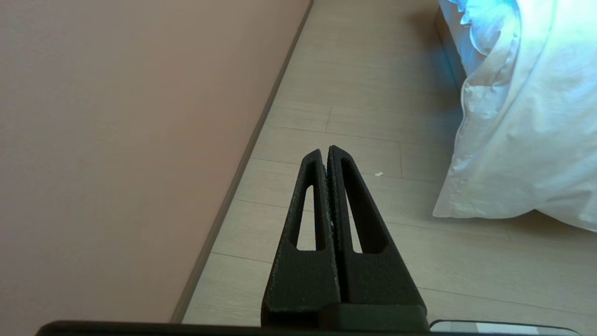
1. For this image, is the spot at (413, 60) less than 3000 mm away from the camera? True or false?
true
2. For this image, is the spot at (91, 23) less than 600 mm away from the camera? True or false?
true
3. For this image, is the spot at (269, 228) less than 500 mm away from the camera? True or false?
false
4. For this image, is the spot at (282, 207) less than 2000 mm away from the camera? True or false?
true
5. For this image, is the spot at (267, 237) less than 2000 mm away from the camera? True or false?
true
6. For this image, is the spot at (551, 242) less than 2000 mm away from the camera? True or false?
true
